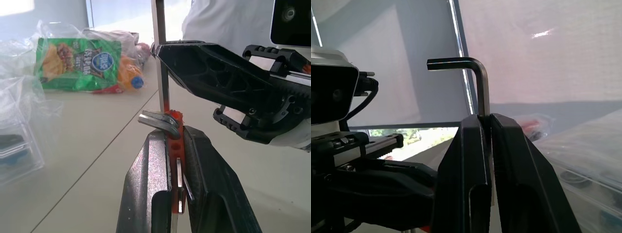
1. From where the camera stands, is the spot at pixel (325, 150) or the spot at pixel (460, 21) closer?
the spot at pixel (325, 150)
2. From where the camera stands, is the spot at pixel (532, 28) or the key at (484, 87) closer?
the key at (484, 87)
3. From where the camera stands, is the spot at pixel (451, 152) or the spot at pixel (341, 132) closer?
the spot at pixel (451, 152)
